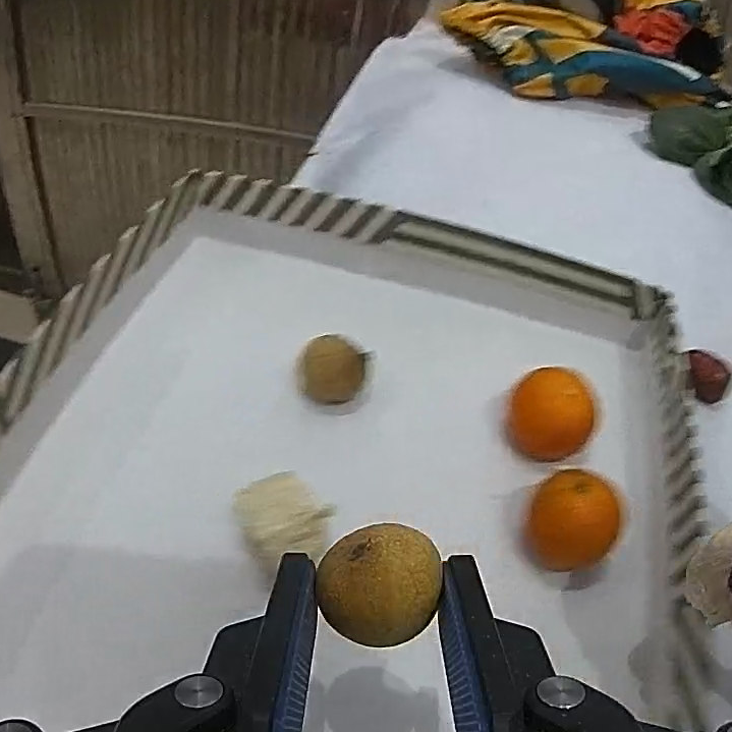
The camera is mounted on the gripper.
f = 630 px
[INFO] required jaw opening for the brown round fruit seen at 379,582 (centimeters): 2.3
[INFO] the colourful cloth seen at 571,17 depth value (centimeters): 44.9
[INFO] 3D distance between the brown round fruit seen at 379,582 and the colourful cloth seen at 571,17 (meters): 0.545
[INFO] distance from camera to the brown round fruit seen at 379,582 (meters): 0.110
